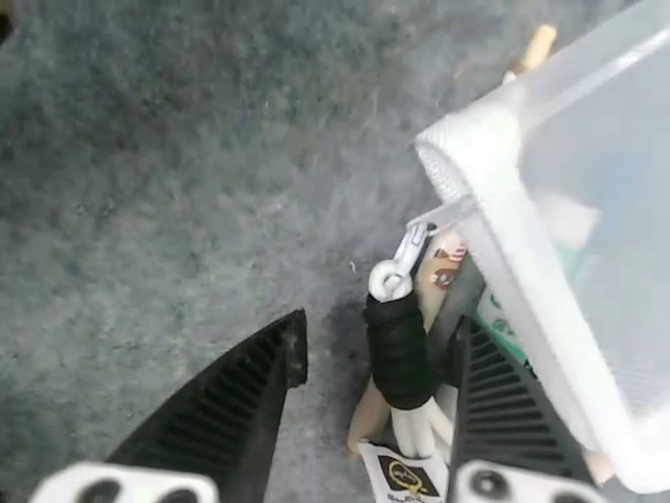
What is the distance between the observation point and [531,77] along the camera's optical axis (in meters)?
0.132

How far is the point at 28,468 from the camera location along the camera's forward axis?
0.159 metres

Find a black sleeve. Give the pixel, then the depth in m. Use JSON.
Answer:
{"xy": [399, 351], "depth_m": 0.137}

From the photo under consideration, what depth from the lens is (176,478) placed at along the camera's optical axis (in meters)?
0.073

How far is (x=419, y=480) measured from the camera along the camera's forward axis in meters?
0.150

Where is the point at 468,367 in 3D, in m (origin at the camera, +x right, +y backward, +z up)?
(0.029, -0.109, -0.027)

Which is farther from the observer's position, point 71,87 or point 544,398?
point 71,87

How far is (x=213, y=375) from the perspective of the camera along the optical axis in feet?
0.337

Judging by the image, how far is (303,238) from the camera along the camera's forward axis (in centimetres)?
14.4

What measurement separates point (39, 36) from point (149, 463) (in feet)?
0.365

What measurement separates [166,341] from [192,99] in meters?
0.074

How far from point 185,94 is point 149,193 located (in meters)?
0.030

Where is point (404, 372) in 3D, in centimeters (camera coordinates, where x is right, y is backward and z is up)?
(1.8, -13.8, -3.5)

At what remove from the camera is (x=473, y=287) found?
15.1cm

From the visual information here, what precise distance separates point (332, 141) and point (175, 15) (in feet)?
0.171

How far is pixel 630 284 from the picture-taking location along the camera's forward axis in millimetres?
156

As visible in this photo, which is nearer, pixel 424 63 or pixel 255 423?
pixel 255 423
